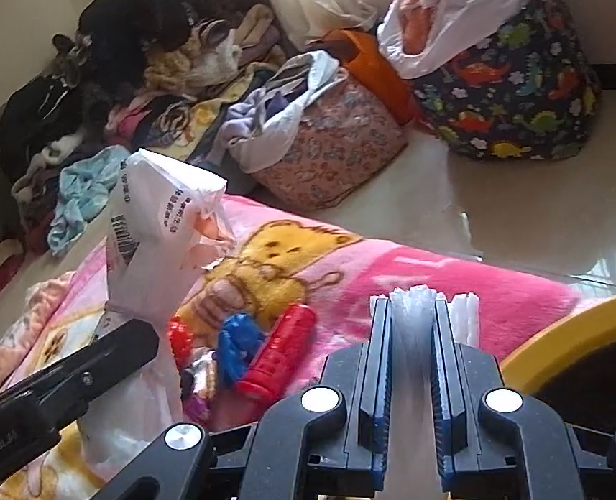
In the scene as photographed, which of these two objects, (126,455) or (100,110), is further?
(100,110)

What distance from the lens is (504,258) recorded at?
3.134 feet

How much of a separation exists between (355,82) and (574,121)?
772 mm

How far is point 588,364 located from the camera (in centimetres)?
20.8

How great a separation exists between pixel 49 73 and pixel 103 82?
0.59 metres

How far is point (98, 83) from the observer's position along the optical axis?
156.1 cm

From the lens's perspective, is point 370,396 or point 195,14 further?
point 195,14

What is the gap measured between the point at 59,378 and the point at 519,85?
3.510 ft

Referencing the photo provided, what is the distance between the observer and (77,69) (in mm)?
1568

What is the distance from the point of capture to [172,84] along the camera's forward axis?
5.302 feet

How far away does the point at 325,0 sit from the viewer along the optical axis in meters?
1.50

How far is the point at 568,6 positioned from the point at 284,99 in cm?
93.9

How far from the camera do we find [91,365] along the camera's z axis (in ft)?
0.51

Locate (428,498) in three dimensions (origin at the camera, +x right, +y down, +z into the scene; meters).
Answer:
(0.030, 0.073, 0.110)

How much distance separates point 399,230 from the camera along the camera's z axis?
123.6 centimetres

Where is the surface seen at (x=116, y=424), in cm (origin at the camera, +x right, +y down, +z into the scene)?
(-8.1, 7.1, 15.9)

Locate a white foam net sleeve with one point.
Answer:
[413,358]

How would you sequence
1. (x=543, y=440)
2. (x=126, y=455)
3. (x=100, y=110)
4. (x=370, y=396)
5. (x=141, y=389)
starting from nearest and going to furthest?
(x=543, y=440), (x=370, y=396), (x=126, y=455), (x=141, y=389), (x=100, y=110)
